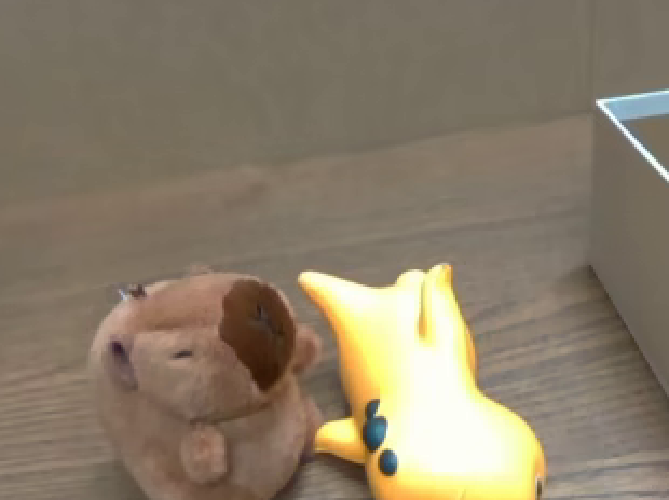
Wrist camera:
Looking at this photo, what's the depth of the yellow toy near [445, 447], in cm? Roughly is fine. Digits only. 24
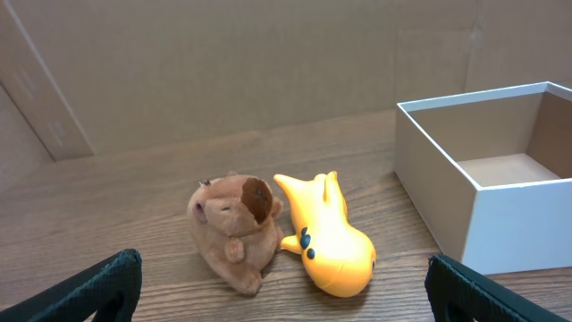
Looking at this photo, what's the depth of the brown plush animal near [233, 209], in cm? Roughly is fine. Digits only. 25
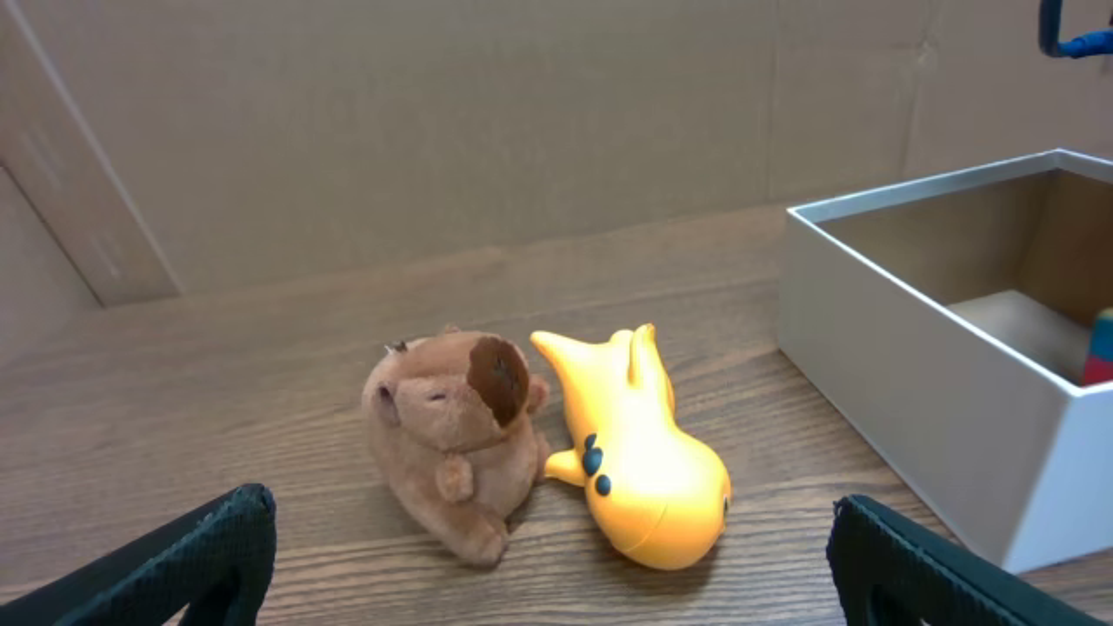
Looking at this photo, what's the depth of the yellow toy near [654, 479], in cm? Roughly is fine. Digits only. 24
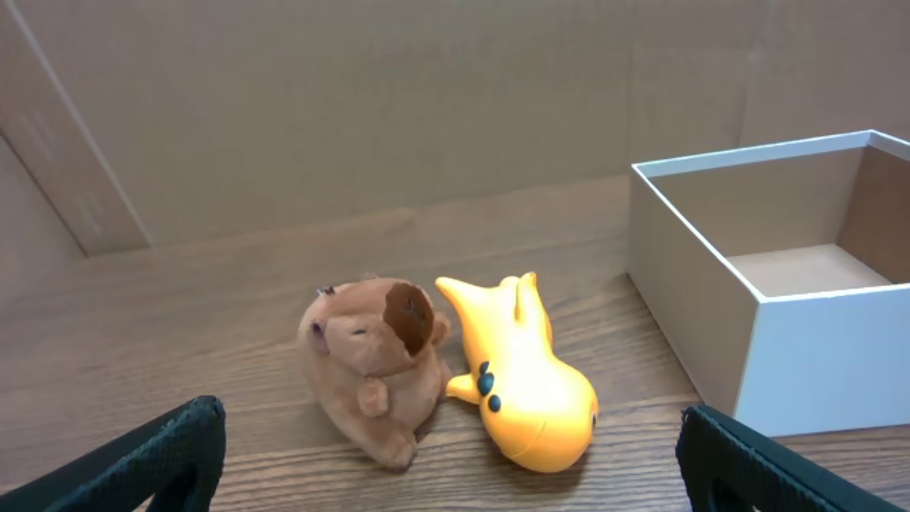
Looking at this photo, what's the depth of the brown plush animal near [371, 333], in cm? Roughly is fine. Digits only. 25
